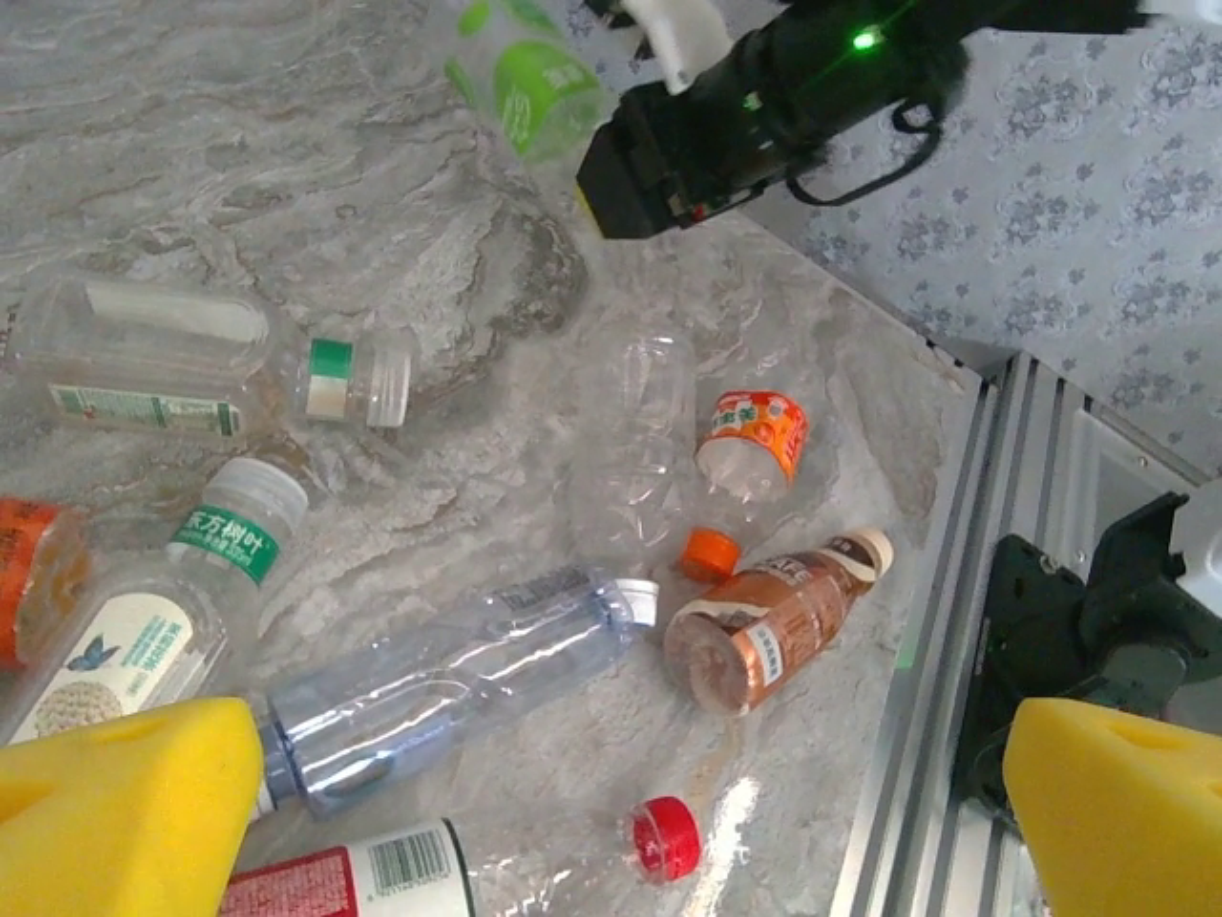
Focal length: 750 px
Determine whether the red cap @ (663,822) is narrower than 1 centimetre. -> no
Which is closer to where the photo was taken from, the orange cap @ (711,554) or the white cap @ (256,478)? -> the white cap
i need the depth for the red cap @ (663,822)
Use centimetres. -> 31.2 centimetres
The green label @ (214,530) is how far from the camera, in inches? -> 11.9 inches
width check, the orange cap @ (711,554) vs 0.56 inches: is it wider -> yes
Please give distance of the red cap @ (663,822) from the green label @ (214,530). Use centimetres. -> 22.0 centimetres
